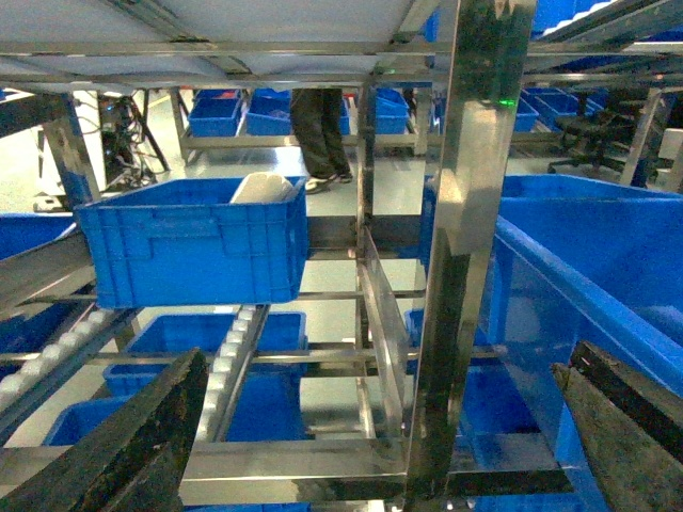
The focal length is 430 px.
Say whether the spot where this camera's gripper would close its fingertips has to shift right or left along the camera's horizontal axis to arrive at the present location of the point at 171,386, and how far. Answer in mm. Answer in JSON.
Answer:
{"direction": "left", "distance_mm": 43}

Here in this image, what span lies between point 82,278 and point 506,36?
0.955 meters

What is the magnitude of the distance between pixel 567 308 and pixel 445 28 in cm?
22.7

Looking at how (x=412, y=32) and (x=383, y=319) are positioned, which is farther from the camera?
(x=383, y=319)

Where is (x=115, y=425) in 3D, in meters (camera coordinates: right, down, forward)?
(-0.040, 0.026, 0.074)

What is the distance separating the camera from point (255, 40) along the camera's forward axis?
0.429 metres

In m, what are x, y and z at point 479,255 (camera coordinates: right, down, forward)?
(0.081, -0.008, 0.275)

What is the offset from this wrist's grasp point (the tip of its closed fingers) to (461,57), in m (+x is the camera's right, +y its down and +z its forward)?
(0.047, -0.130, 0.119)

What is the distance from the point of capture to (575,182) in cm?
99.1

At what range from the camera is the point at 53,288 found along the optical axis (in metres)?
0.842

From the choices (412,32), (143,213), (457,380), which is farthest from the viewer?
(143,213)

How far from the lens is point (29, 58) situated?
17.80 inches

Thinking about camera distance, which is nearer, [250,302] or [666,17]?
[666,17]

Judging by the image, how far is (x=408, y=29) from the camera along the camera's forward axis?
397 millimetres

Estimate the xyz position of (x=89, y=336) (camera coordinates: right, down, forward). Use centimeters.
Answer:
(-37.1, 9.6, 61.4)

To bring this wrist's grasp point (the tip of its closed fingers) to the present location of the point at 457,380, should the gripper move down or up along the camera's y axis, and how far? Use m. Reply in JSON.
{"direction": "down", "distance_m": 0.060}

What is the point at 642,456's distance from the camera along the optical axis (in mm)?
79

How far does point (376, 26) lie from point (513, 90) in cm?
20.8

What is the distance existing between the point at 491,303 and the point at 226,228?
378mm

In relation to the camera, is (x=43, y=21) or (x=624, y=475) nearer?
(x=624, y=475)

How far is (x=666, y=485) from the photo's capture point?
74 mm

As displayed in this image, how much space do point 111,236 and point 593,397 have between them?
66.8 cm

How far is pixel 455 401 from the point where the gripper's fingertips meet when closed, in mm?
255

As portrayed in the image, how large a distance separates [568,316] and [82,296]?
86.5 cm

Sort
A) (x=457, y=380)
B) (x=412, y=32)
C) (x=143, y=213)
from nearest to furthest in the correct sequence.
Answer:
1. (x=457, y=380)
2. (x=412, y=32)
3. (x=143, y=213)

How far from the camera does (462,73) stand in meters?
0.223

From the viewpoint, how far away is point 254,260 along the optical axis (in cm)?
65.4
